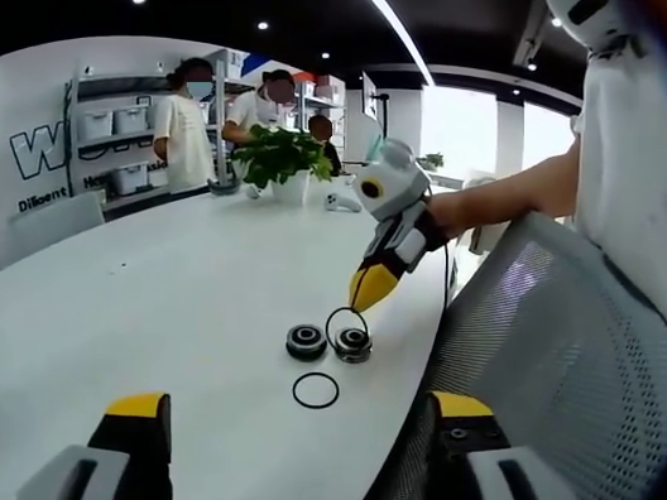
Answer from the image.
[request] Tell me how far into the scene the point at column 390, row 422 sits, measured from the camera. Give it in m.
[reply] 0.19
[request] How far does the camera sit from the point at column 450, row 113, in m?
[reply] 4.64
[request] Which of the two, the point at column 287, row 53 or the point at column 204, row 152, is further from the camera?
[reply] point at column 287, row 53
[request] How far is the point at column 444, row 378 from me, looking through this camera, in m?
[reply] 0.25
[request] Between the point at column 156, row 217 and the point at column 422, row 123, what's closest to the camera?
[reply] point at column 156, row 217
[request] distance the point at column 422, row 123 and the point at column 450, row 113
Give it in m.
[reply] 0.67
